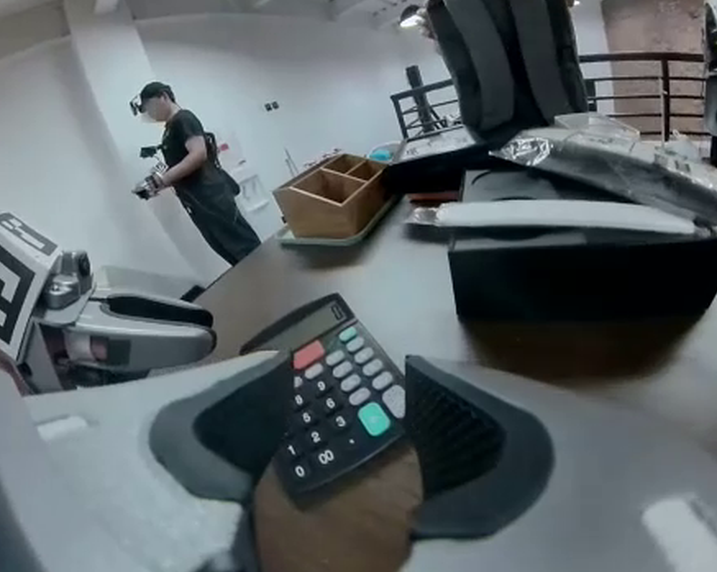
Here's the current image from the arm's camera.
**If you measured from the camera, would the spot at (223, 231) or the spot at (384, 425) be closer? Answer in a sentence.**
Depth-wise, of the spot at (223, 231) and the spot at (384, 425), the nearer is the spot at (384, 425).

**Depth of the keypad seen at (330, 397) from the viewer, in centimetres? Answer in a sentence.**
Looking through the camera, the keypad seen at (330, 397) is about 20.4 cm away.

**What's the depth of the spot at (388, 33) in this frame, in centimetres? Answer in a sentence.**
The z-distance from the camera to the spot at (388, 33) is 363.5 cm.

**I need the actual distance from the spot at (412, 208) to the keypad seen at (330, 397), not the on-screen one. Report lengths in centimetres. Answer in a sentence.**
Going straight from the spot at (412, 208) to the keypad seen at (330, 397) covers 37.7 cm.

